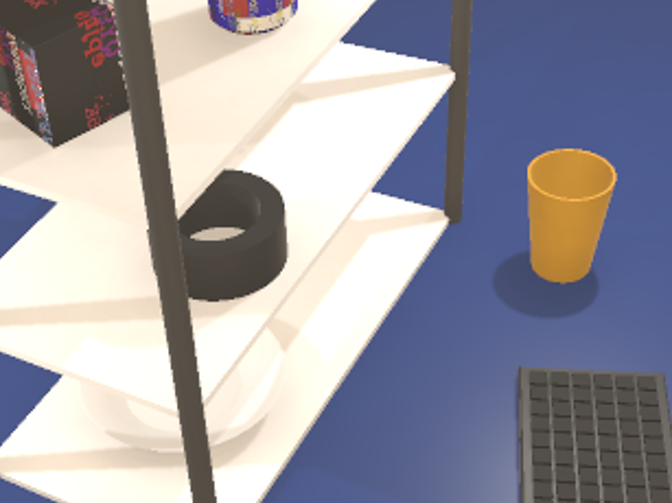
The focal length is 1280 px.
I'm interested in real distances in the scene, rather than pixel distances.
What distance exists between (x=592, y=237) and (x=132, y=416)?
1.582ft

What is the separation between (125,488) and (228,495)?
0.306 feet

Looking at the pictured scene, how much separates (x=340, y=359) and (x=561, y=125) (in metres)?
0.466

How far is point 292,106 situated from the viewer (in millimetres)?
1248

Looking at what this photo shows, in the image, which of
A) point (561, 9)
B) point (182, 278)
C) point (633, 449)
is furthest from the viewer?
point (561, 9)

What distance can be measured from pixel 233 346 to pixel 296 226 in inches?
6.07

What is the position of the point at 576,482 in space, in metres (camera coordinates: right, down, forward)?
(0.204, 0.197, 1.111)

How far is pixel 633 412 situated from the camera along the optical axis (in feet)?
3.830

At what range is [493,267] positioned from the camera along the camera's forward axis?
1.347 m

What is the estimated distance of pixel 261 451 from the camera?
3.778ft

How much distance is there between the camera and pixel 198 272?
1017 mm

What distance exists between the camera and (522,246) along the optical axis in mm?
1373

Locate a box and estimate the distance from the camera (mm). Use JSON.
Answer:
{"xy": [38, 47], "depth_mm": 839}

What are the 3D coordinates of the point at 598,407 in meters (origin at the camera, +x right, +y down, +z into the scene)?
(0.234, 0.141, 1.172)

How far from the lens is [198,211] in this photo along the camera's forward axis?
109.0 centimetres

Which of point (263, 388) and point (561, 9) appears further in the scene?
point (561, 9)

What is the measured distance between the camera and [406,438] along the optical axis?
1171 millimetres

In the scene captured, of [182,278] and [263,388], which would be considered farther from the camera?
[263,388]

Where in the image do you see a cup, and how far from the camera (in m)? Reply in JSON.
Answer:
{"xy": [568, 221], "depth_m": 1.264}
